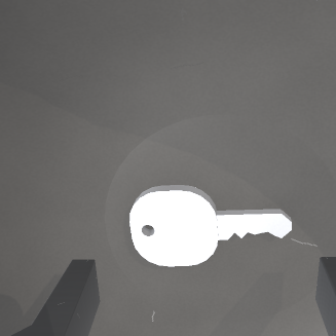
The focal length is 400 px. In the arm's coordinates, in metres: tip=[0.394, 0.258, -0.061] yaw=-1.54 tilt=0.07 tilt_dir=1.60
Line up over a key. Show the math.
Key: pixel (192, 225)
Where the gripper would land: (210, 249)
Gap right in the image ≈ -0.005 m
Gap up in the image ≈ 0.008 m
Image right, in the arm's axes = (cos(yaw), sin(yaw)) = (cos(-1.54), sin(-1.54)) = (0.031, -1.000)
Image up, in the arm's axes = (-sin(yaw), cos(yaw)) = (1.000, 0.031)
Move = gap right * image right + gap up * image up = -0.005 * (0.031, -1.000) + 0.008 * (1.000, 0.031) = (0.008, 0.005) m
Goal = tip + move = (0.394, 0.258) + (0.008, 0.005) = (0.402, 0.263) m
Distance to move = sqrt(0.008^2 + 0.005^2) = 0.009 m
Lined up before the move (within 0.02 m)? 0.009 < 0.02, so yes
